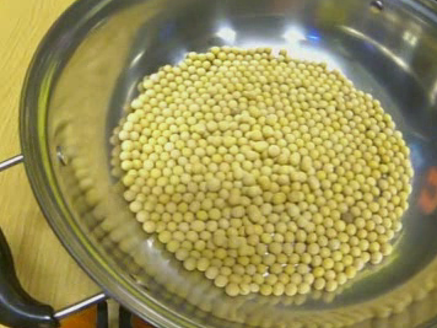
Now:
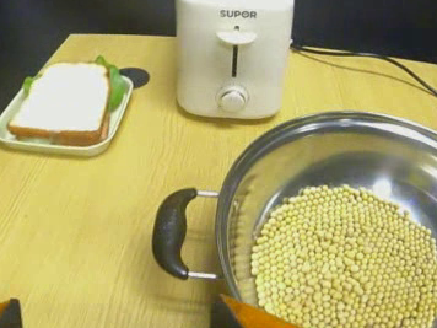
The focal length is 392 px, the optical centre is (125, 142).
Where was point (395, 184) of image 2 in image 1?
[317, 36]
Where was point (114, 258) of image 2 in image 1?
out of view
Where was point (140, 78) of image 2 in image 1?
out of view
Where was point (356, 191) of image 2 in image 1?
[268, 51]
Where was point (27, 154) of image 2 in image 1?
out of view
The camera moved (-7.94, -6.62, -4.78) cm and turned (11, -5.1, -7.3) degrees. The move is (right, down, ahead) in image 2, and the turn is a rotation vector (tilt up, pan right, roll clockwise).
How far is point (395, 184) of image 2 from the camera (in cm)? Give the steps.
Same point in image 1: (317, 36)
Lens distortion: too large to triangulate
Depth ≈ 30.0 cm
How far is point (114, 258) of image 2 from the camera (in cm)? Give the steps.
Same point in image 1: out of view, so can't triangulate
Depth ≈ 29.1 cm
